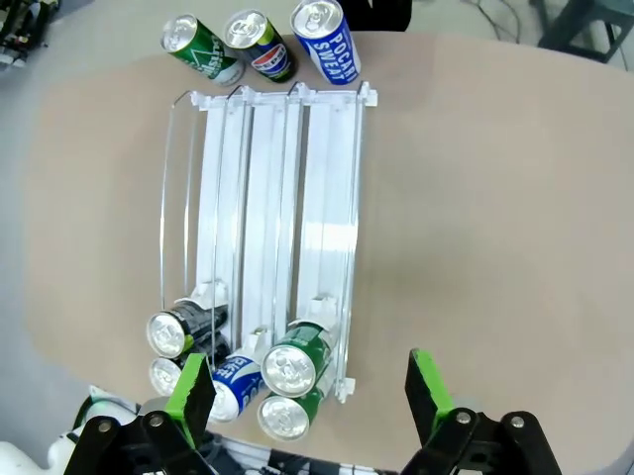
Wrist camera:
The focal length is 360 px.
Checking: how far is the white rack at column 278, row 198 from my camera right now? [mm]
about 442 mm

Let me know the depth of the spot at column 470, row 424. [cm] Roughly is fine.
about 9 cm

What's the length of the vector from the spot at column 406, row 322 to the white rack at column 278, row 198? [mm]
about 218 mm

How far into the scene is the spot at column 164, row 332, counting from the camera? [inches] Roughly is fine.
about 14 in

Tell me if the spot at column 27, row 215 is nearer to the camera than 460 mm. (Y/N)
N

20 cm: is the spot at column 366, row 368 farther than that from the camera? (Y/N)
Y

